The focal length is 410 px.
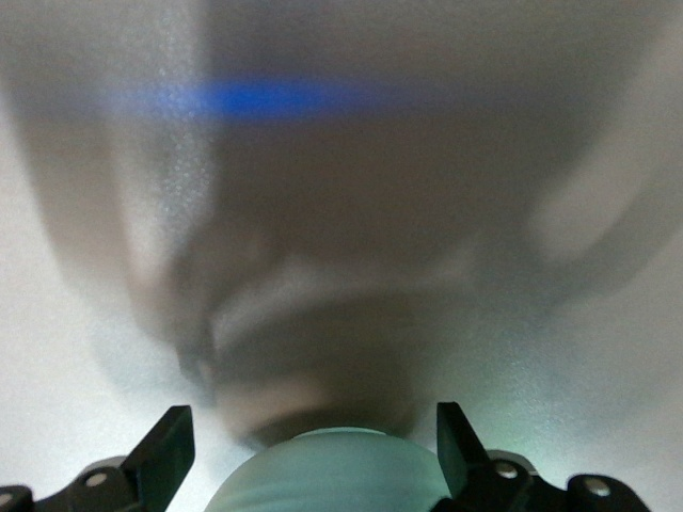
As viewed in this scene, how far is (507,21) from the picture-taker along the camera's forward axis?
0.073 metres

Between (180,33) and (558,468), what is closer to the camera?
(180,33)

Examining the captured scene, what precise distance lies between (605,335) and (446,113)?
11.0cm

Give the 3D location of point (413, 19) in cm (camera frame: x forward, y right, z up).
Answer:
(7.2, 1.2, 4.2)

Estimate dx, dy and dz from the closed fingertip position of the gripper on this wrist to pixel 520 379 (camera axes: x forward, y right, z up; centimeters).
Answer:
(0.0, 8.1, 1.1)

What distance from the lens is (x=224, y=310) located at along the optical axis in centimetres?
12.5

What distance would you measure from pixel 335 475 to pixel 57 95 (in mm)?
134

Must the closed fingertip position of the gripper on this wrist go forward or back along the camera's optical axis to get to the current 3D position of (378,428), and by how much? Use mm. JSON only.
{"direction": "forward", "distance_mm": 26}

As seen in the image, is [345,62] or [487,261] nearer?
[345,62]

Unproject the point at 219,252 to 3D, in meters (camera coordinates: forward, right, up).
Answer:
(0.108, -0.033, 0.001)

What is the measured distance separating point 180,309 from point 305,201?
0.056 m

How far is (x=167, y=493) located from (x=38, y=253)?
0.262 feet

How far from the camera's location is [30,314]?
0.402ft

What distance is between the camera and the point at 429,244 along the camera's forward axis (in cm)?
11.0

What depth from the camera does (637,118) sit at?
8.7 cm

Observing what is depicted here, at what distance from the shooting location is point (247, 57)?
0.076 m

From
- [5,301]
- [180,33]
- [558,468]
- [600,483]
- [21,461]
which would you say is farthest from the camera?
[558,468]

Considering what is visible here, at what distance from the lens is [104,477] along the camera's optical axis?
0.103 metres

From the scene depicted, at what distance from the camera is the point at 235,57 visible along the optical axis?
0.250 feet

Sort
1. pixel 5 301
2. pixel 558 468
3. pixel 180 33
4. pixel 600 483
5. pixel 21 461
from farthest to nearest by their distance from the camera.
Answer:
1. pixel 558 468
2. pixel 21 461
3. pixel 5 301
4. pixel 600 483
5. pixel 180 33

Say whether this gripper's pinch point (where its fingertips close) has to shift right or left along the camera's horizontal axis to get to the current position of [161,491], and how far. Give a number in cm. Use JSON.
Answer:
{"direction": "left", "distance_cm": 4.4}

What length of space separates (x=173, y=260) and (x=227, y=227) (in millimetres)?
21

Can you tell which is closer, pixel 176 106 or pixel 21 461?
pixel 176 106

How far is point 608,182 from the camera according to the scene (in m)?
0.099

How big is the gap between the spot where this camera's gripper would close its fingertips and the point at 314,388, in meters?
0.009

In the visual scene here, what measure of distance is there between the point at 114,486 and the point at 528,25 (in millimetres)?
135

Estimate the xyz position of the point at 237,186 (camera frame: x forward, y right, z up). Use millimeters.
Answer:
(95, -24, 16)
